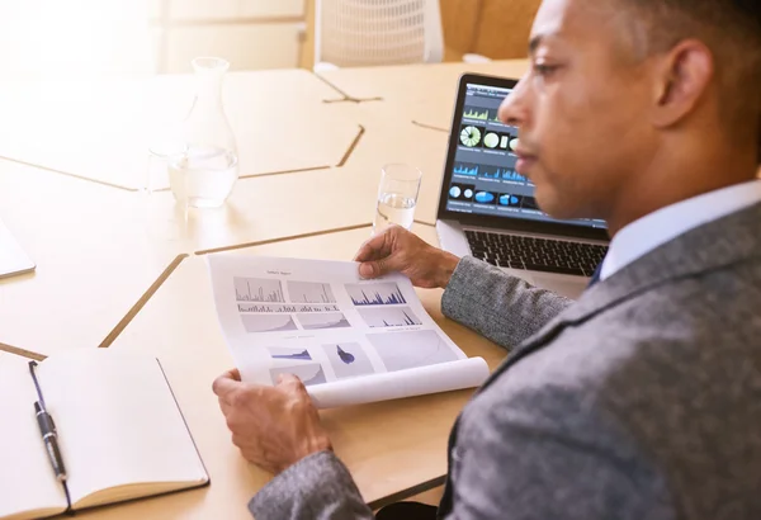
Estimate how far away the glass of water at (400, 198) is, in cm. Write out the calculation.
Edge pixels: (395, 163), (382, 231)
Physical span across the line of sight: about 13.2 cm
Span in pixels = sqrt((395 - 382)^2 + (231 - 163)^2) = 69 px
Focal length: about 770 px
Depth = focal length * physical span / span in pixels = 770 * 13.2 / 69 = 147.3 cm
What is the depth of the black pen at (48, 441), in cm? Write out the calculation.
Edge pixels: (38, 401), (62, 481)
Physical span across the line of sight: about 9.1 cm
Span in pixels = sqrt((62 - 38)^2 + (481 - 401)^2) = 84 px
Depth = focal length * physical span / span in pixels = 770 * 9.1 / 84 = 83.4 cm
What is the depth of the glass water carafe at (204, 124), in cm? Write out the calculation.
Edge pixels: (203, 56), (202, 208)
Physical span across the line of sight: about 27.7 cm
Span in pixels = sqrt((203 - 202)^2 + (208 - 56)^2) = 152 px
Depth = focal length * physical span / span in pixels = 770 * 27.7 / 152 = 140.3 cm
